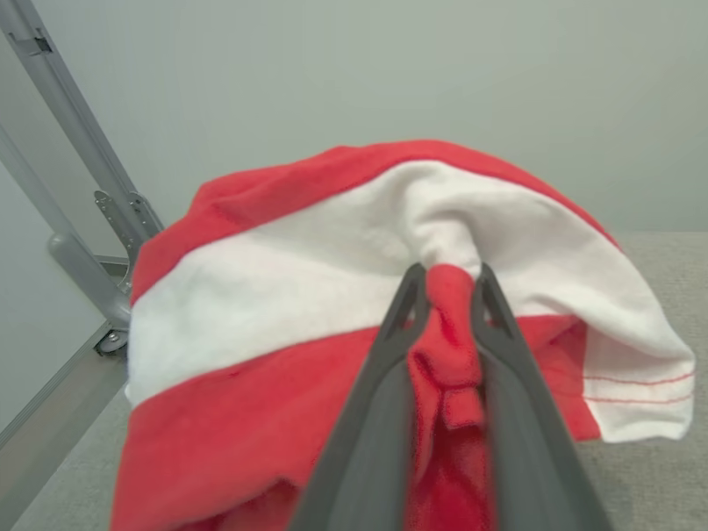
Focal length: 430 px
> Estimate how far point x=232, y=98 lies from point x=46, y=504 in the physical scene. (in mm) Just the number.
447
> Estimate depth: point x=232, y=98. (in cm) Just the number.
53.9
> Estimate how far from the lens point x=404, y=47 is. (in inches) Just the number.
17.6
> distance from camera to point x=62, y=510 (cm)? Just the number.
20.1
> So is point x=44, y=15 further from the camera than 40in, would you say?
no
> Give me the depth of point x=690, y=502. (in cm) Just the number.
12.9
